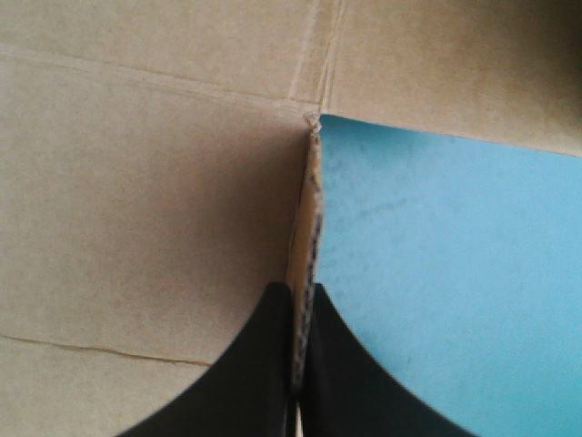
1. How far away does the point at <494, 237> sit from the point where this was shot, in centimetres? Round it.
25 cm
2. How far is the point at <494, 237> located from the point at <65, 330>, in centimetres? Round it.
22 cm
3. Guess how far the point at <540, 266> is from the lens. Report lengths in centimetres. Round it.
25 cm
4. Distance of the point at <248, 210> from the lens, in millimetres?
203 mm
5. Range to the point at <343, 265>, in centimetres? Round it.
23 cm
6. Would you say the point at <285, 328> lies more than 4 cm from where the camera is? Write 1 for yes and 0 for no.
1
